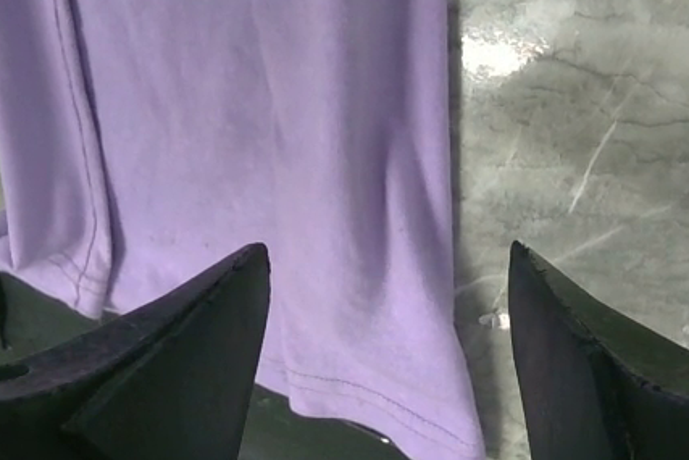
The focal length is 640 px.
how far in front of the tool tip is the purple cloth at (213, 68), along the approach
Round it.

~4 in

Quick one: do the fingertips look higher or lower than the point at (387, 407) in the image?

Higher

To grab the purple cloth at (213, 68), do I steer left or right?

Left

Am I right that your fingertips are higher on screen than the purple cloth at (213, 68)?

No

